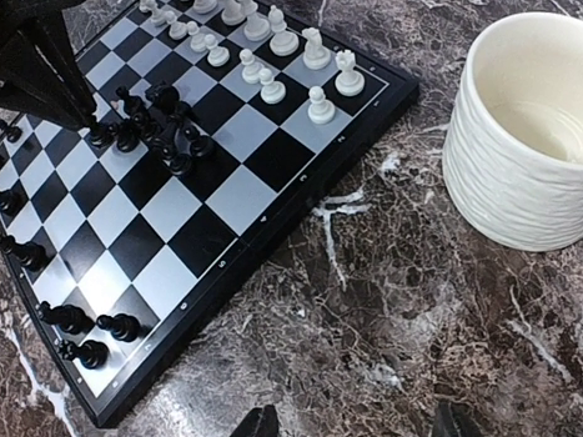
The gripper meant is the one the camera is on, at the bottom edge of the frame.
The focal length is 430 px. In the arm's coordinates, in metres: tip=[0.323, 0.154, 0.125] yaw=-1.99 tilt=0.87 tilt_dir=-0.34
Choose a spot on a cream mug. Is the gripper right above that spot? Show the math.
Cream mug: at (556, 116)
Going straight down, the gripper lands at: (378, 407)
Error right in the picture ≈ 0.105 m
Error up in the picture ≈ 0.147 m
Picture right, in the arm's axes = (cos(yaw), sin(yaw)) = (cos(-1.99), sin(-1.99)) = (-0.407, -0.913)
Picture up, in the arm's axes = (-sin(yaw), cos(yaw)) = (0.913, -0.407)
Move = error right · picture right + error up · picture up = 0.105 · (-0.407, -0.913) + 0.147 · (0.913, -0.407) = (0.091, -0.156) m
Target = tip + move = (0.323, 0.154) + (0.091, -0.156) = (0.414, -0.002) m
Length of the move = √(0.091² + (-0.156)²) = 0.181 m
Lined up (within 0.02 m)? 0.181 ≥ 0.02, so no
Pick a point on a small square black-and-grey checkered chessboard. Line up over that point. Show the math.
Small square black-and-grey checkered chessboard: at (147, 244)
Going straight down, the gripper lands at: (378, 407)
Error right in the picture ≈ -0.133 m
Error up in the picture ≈ 0.086 m
Picture right, in the arm's axes = (cos(yaw), sin(yaw)) = (cos(-1.99), sin(-1.99)) = (-0.407, -0.913)
Picture up, in the arm's axes = (-sin(yaw), cos(yaw)) = (0.913, -0.407)
Move = error right · picture right + error up · picture up = -0.133 · (-0.407, -0.913) + 0.086 · (0.913, -0.407) = (0.133, 0.086) m
Target = tip + move = (0.323, 0.154) + (0.133, 0.086) = (0.456, 0.240) m
Length of the move = √(0.133² + 0.086²) = 0.158 m
Lined up to begin with (within 0.02 m)? 0.158 ≥ 0.02, so no
